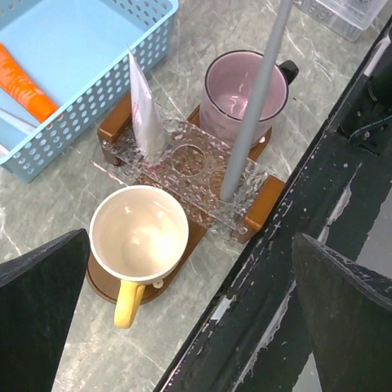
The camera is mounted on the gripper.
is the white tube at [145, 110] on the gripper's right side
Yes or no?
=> No.
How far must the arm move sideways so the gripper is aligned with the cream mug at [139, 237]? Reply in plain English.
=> Roughly 0.07 meters to the left for the cream mug at [139, 237].
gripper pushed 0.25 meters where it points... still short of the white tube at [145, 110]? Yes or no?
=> No.
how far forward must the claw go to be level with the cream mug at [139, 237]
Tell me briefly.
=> Around 0.13 meters to go.
